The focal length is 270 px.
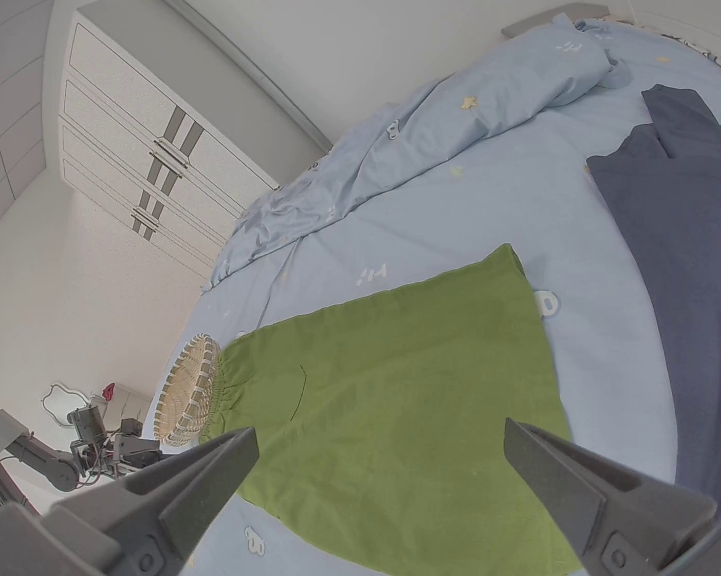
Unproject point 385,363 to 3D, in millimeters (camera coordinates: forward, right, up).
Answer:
(254, 24, -74)

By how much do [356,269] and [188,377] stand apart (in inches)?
22.35

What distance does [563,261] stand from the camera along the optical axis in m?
0.21

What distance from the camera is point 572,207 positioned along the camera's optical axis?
0.23m

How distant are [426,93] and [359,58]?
924 millimetres

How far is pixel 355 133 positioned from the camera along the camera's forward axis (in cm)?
69.4

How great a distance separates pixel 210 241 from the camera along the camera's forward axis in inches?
71.06

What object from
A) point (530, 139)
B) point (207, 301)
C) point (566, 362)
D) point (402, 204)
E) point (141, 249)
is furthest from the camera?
point (141, 249)

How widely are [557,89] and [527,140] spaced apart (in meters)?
0.11

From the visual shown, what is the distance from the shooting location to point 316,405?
0.27m

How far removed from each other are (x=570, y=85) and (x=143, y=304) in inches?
121.04

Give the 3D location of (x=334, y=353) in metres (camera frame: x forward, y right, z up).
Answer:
(0.327, -0.033, -0.082)

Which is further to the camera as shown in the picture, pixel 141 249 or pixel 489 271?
pixel 141 249

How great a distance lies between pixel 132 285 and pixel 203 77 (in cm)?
194.4

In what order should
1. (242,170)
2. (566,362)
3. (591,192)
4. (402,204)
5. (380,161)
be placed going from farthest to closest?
(242,170)
(380,161)
(402,204)
(591,192)
(566,362)

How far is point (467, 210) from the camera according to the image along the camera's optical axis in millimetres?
338

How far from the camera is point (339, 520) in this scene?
17.5 cm

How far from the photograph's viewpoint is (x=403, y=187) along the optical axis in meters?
0.49

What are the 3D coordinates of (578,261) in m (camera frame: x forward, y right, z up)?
(0.201, 0.200, 0.027)

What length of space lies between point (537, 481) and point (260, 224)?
94.9 cm

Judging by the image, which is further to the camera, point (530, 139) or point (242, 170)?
point (242, 170)

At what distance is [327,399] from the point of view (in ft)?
0.86

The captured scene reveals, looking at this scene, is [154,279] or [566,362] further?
[154,279]
